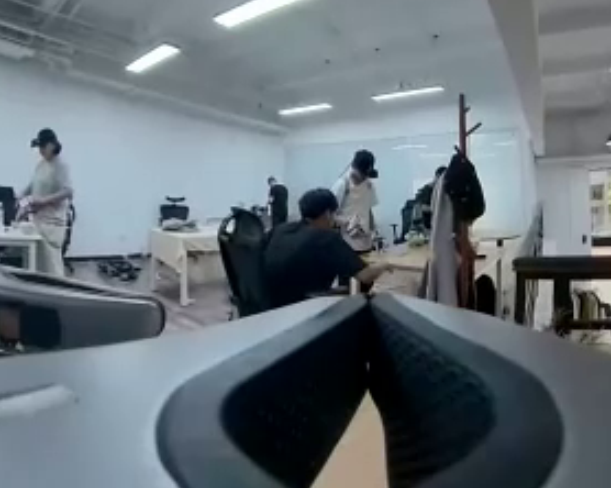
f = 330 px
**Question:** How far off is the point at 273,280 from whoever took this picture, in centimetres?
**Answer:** 181.7

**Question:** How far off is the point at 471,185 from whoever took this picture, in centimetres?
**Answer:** 124.4

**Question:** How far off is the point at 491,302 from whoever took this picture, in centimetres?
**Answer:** 248.0

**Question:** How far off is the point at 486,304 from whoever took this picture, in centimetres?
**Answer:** 246.7

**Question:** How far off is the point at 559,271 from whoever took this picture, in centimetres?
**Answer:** 97.7

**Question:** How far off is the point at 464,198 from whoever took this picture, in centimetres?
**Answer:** 128.1

